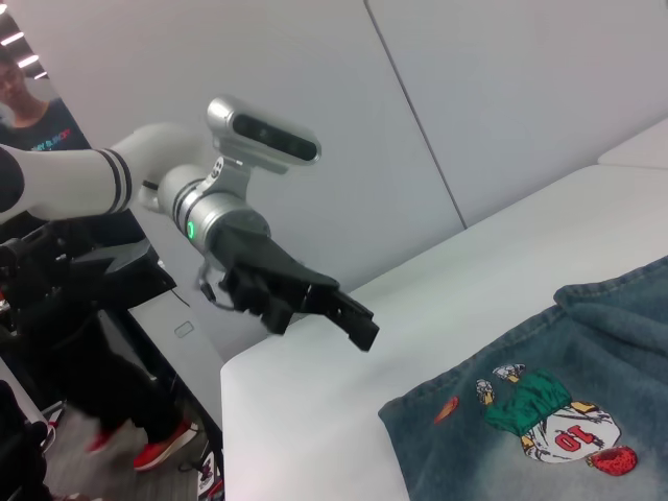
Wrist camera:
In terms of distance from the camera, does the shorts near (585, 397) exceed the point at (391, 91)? no
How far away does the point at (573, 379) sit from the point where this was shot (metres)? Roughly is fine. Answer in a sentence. From the lens, the point at (573, 379) is about 0.46 metres away.
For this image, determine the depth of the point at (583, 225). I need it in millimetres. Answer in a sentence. The estimated depth of the point at (583, 225) from the camera is 720 millimetres.
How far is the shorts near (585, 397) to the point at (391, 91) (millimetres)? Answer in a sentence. Measured point to point, the shorts near (585, 397) and the point at (391, 91) are 529 millimetres apart.
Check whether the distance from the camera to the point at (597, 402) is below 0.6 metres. yes
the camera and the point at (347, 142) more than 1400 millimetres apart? no
